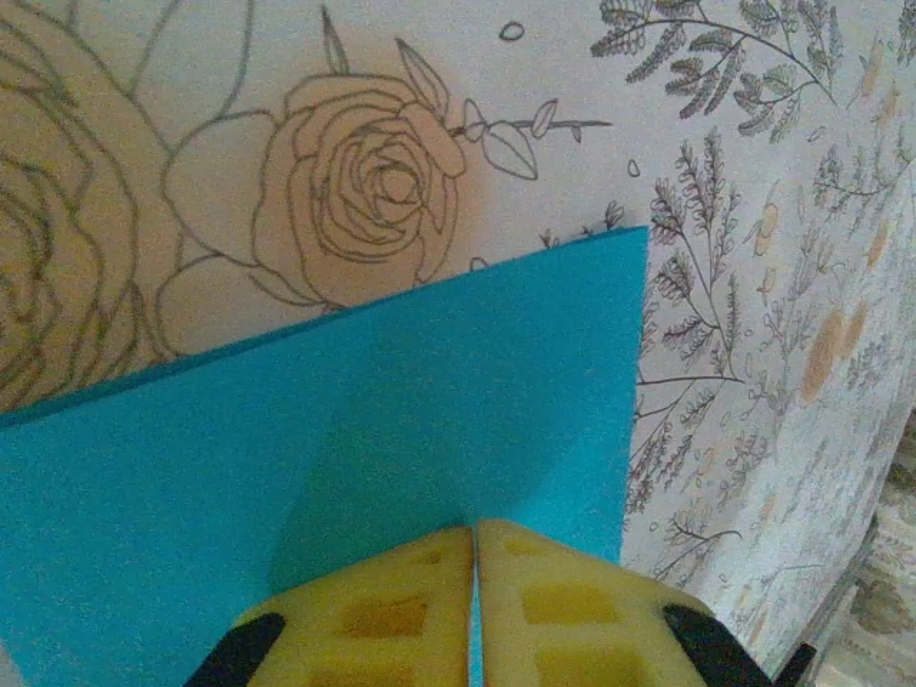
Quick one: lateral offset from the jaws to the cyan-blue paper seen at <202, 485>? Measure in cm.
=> 2.9 left
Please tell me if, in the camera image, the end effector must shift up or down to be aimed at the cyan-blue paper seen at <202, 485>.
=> up
